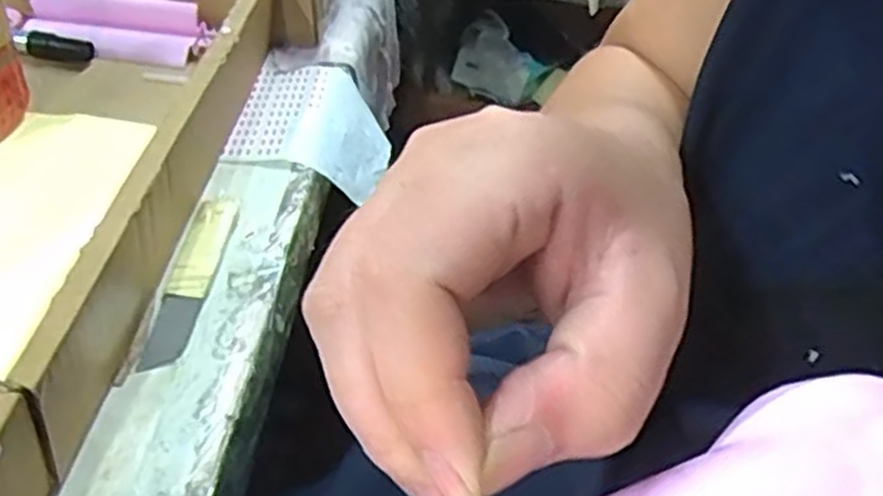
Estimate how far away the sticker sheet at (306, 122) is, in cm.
49.9
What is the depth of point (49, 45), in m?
0.50
